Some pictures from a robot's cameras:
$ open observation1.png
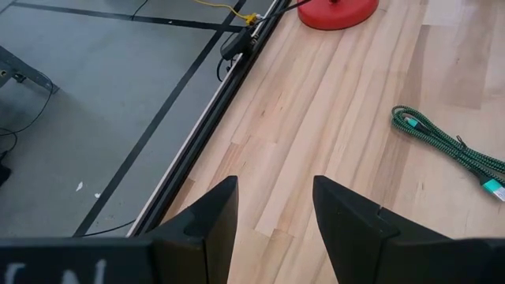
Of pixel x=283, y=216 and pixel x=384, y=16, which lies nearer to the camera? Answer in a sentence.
In this photo, of pixel x=283, y=216 and pixel x=384, y=16, the one closer to the camera is pixel x=283, y=216.

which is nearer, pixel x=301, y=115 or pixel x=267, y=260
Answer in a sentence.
Between pixel x=301, y=115 and pixel x=267, y=260, the one closer to the camera is pixel x=267, y=260.

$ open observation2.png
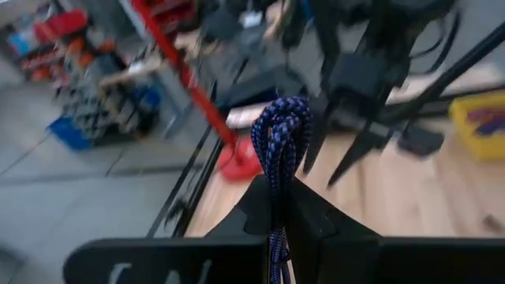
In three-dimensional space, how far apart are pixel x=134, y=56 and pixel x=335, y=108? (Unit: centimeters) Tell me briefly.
The estimated distance from pixel x=335, y=108 to pixel x=134, y=56 is 278.8 cm.

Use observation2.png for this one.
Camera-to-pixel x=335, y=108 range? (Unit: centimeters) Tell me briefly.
Pixel x=335, y=108 appears at a camera distance of 28.7 cm.

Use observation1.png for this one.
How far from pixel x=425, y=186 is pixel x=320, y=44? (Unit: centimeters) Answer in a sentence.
Measured point to point, pixel x=320, y=44 and pixel x=425, y=186 are 28.8 cm apart.

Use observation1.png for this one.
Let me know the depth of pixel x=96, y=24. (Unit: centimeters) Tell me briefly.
The camera is separated from pixel x=96, y=24 by 257.6 cm.

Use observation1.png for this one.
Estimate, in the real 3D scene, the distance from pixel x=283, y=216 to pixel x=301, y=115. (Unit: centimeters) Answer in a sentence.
In the real scene, pixel x=283, y=216 and pixel x=301, y=115 are separated by 15.5 cm, point to point.

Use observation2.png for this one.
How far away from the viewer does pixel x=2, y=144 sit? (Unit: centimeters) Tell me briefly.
The range from the camera to pixel x=2, y=144 is 459.4 cm.

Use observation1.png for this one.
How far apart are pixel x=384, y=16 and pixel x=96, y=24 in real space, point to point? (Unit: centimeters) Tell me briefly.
The Euclidean distance from pixel x=384, y=16 to pixel x=96, y=24 measures 298.5 cm.

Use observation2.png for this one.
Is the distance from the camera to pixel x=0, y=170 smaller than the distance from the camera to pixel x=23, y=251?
no

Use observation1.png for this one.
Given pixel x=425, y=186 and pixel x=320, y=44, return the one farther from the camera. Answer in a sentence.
As for pixel x=425, y=186 and pixel x=320, y=44, the farther away is pixel x=320, y=44.

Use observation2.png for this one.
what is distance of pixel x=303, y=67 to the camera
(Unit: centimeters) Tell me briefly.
The camera is separated from pixel x=303, y=67 by 298.4 cm.

